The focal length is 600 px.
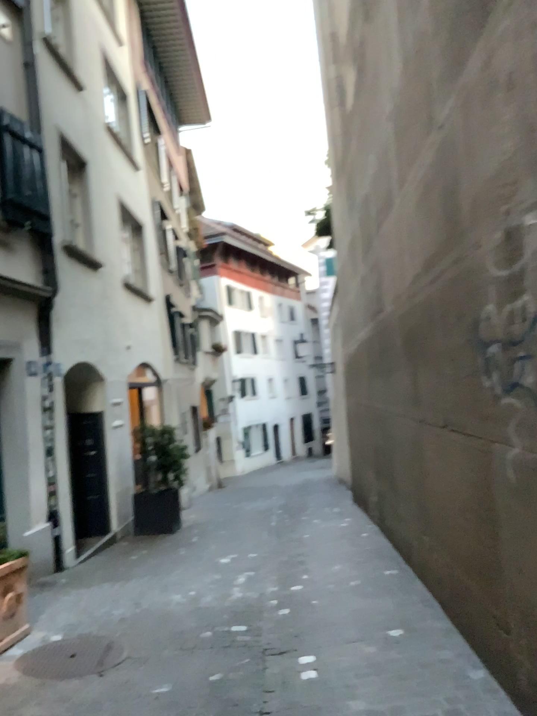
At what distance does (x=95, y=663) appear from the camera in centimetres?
369

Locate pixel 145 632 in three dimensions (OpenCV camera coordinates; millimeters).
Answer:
(-850, 1966, 4188)

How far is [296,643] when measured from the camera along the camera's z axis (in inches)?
147

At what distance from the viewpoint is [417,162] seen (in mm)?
3920

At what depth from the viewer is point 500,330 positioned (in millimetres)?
2479

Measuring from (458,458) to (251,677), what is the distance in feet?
5.44

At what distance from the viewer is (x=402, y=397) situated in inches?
195

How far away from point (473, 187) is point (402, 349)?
2.21 meters

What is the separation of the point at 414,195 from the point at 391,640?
2.84 m

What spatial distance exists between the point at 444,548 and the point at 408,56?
126 inches

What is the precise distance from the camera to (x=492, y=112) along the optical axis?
242 cm

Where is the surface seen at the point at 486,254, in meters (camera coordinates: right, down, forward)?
(0.94, -0.41, 2.58)

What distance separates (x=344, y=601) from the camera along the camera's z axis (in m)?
4.47

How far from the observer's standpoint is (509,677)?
2723 millimetres

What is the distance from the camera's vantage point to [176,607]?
4.72m

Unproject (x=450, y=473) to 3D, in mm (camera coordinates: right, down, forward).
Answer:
(1082, 724, 3549)
